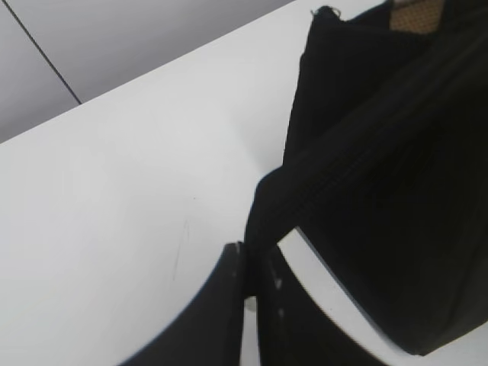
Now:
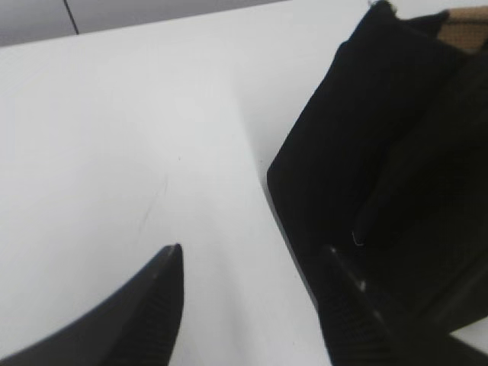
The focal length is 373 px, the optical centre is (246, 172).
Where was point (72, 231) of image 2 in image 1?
[109, 292]
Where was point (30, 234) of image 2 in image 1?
[72, 305]
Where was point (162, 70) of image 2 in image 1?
[160, 119]
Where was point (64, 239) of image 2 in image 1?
[102, 302]
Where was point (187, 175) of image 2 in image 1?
[203, 212]
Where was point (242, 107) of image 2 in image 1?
[242, 133]
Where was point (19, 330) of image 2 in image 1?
out of view
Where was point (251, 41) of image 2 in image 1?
[237, 68]
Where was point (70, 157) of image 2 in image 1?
[93, 223]
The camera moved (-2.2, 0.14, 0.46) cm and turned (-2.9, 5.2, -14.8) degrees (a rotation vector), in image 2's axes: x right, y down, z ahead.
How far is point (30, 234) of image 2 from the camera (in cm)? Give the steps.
Same point in image 1: (72, 305)
Lens distortion: small
Without the rotation = (72, 305) rotated by (2.9, -5.2, 14.8) degrees = (4, 236)
Disparity in x = 4 - 30 = -26 px
Pixels from centre = 4 - 246 = -242 px
Depth = (focal length × move right - pixels from centre × move ahead) / disparity = (373 × (-2.2) - (-242) × 0.46) / (-26) = (-820.6 - (-111.32)) / (-26) = -709.28 / (-26) = 27.3 cm
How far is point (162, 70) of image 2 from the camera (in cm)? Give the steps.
Same point in image 1: (160, 119)
Lens distortion: small
Without the rotation = (160, 119) rotated by (2.9, -5.2, 14.8) degrees = (142, 73)
Disparity in x = 142 - 162 = -20 px
Pixels from centre = 142 - 246 = -104 px
Depth = (focal length × move right - pixels from centre × move ahead) / disparity = (373 × (-2.2) - (-104) × 0.46) / (-20) = (-820.6 - (-47.84)) / (-20) = -772.76 / (-20) = 38.6 cm
